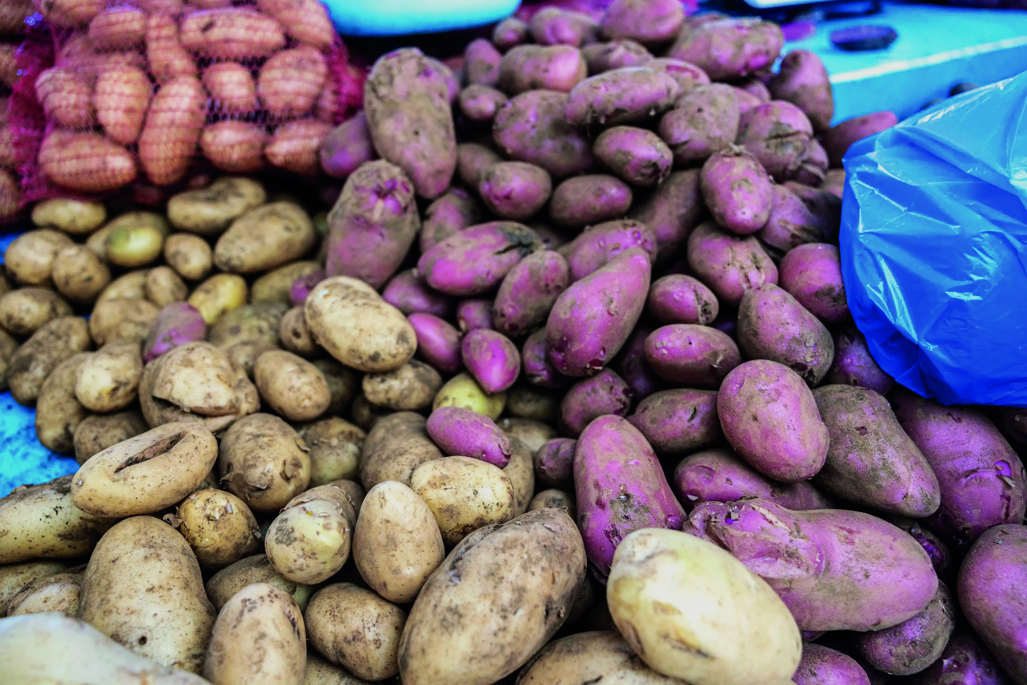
how wide the green-tinged potato at 149,593 is, in centimetres? Round it. Leave out the unit.
=> 7
Is the width of the small round potato at 396,541 above 7 centimetres? Return a boolean.
=> False
